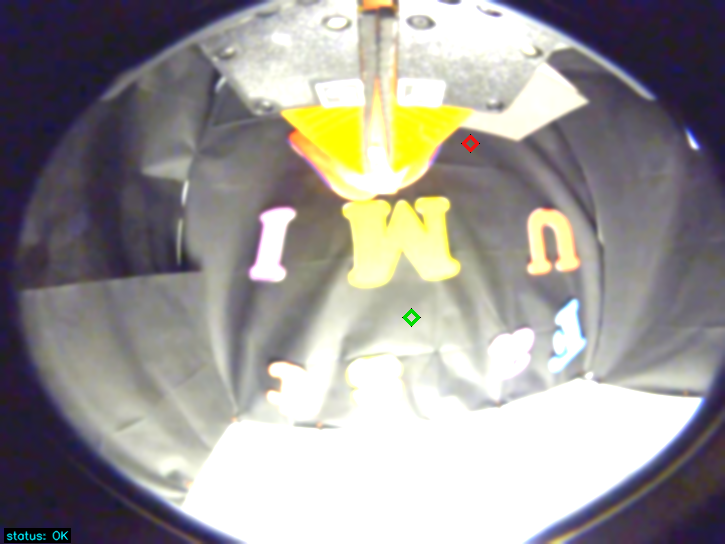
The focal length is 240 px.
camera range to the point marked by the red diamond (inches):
31
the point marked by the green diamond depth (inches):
31
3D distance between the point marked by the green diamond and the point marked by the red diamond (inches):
32
